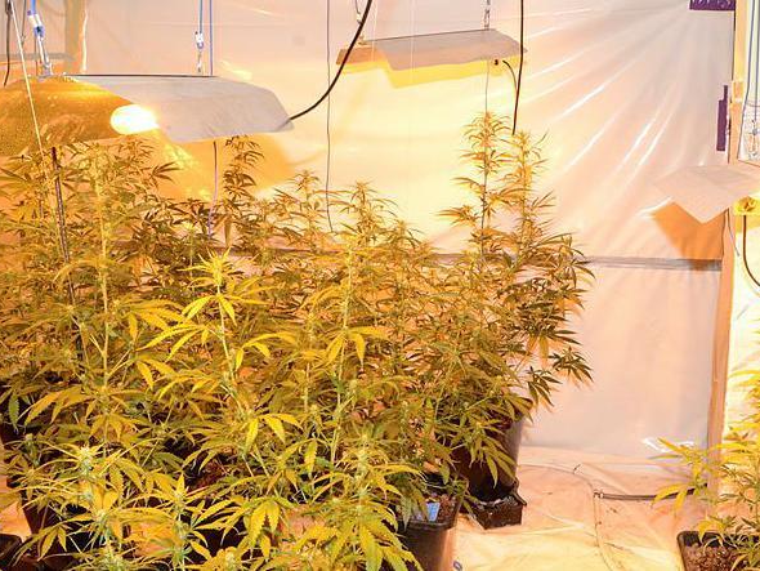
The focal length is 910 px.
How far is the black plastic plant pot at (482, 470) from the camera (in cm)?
341.2
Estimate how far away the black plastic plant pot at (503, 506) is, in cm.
340.6
